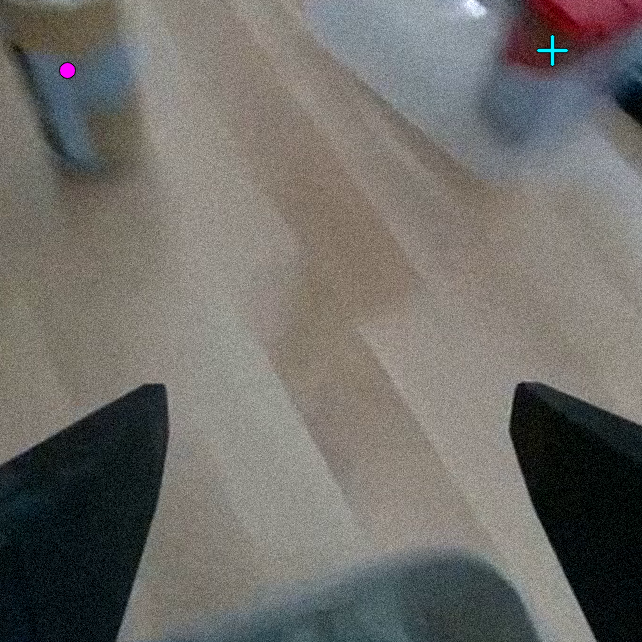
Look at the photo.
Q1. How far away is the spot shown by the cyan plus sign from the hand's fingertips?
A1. 28.8 centimetres

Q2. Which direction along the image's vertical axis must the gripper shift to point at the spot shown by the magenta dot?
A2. up

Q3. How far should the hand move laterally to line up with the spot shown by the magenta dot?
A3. left: 10.9 centimetres

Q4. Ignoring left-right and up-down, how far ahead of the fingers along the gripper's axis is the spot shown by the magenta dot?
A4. 20.3 centimetres

